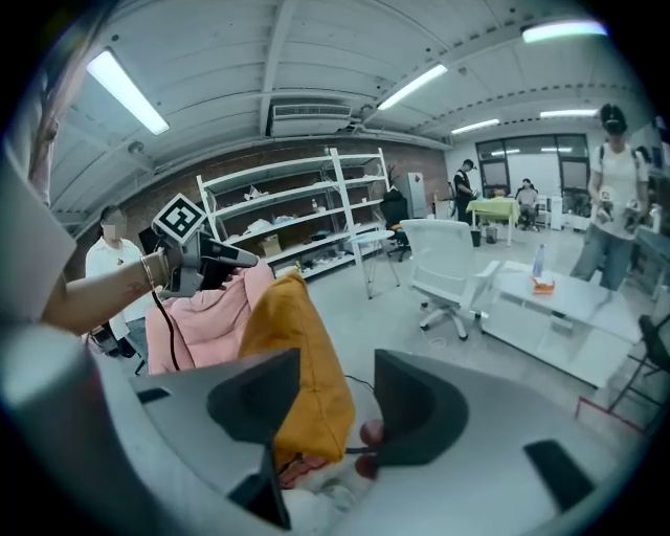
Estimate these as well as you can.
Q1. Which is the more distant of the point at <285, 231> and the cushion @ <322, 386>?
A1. The point at <285, 231>

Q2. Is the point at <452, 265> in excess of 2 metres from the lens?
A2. Nope

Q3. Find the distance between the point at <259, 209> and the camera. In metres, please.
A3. Approx. 2.46 metres

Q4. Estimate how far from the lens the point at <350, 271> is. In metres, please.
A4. Approx. 2.62 metres

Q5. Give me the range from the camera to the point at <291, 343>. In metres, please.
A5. Approx. 0.21 metres

